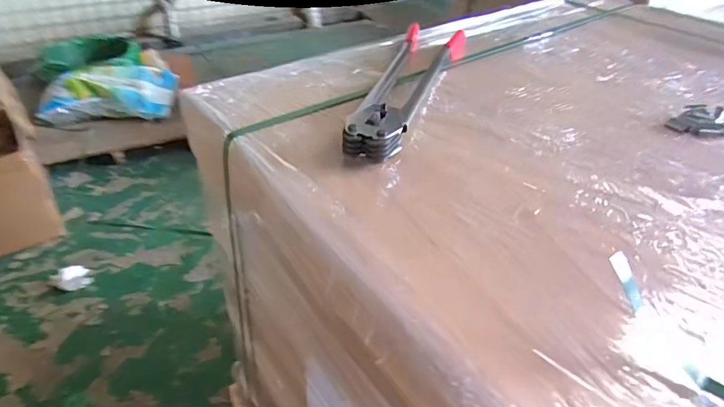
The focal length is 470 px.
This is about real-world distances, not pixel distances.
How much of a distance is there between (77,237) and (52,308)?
0.34m

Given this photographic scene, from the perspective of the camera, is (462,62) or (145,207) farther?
(145,207)

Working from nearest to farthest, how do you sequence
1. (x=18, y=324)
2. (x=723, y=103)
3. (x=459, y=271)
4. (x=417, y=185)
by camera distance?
(x=459, y=271) < (x=417, y=185) < (x=723, y=103) < (x=18, y=324)

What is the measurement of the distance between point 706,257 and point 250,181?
53.3 cm

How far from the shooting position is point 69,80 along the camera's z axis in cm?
238.4

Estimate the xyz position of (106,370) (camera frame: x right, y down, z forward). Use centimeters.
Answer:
(-77.9, 51.0, 143.8)

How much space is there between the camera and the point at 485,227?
530 millimetres

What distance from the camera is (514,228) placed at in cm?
52.6

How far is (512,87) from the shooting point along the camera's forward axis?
834 mm

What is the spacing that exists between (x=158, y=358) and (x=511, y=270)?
137.4 cm

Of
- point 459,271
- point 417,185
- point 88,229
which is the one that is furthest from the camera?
point 88,229

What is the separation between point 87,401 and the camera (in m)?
1.36

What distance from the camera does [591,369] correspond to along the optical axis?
38.8 centimetres

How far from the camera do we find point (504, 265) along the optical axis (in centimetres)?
48.2

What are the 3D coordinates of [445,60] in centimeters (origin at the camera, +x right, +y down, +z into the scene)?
(15.0, -25.6, 84.5)

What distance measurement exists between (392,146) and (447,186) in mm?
92

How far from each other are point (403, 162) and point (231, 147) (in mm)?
242

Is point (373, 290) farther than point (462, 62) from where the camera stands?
No

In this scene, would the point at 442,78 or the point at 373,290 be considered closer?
the point at 373,290

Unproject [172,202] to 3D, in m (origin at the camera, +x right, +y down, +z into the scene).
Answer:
(-0.846, -0.004, 2.097)

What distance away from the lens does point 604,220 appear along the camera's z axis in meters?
0.54

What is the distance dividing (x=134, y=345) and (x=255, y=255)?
3.327 ft

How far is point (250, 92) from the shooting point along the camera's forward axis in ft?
2.52
